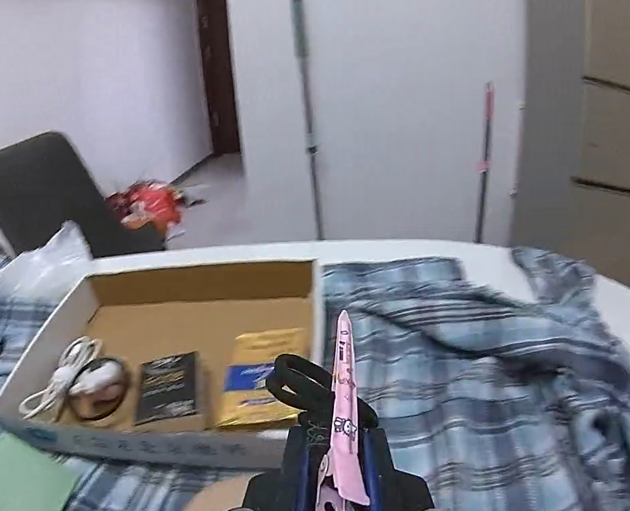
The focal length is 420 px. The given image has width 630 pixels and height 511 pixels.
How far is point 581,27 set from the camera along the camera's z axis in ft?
2.224

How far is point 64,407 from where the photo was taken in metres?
0.260

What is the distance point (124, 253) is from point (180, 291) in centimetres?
84.8

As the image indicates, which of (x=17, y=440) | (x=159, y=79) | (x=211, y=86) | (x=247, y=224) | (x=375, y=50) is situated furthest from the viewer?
(x=211, y=86)

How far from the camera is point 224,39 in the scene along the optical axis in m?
3.601

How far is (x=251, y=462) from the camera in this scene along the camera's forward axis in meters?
0.217

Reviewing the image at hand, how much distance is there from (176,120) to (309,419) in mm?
3728

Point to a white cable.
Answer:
[62,379]

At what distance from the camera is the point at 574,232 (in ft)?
2.861

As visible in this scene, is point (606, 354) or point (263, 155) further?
point (263, 155)

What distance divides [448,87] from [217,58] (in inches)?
125.25

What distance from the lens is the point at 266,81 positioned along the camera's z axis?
51.00 inches

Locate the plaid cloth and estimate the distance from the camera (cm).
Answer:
(534, 421), 23.3 cm

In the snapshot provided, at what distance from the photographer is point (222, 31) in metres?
3.566

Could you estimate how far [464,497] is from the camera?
18.6cm

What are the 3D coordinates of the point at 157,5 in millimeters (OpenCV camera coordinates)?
(-1302, -2178, 2848)

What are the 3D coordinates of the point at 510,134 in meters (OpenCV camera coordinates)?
(0.639, -0.432, 1.239)

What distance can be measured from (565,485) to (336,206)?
130.9 centimetres

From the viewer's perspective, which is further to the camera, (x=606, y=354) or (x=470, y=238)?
(x=470, y=238)
